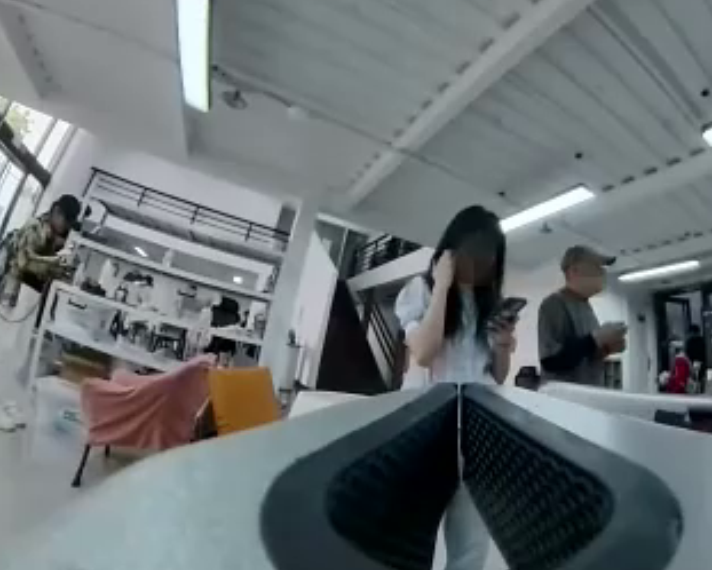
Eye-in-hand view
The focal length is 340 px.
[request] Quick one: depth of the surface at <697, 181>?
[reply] 2.21 m
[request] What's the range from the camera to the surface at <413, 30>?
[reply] 1.76 m
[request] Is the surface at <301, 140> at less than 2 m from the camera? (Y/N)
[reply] N
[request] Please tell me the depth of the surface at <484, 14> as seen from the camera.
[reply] 1.49 m
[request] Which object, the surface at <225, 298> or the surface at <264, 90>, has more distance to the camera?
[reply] The surface at <225, 298>
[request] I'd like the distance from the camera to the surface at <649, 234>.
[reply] 3.48 m
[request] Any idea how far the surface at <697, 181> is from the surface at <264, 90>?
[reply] 4.19 m
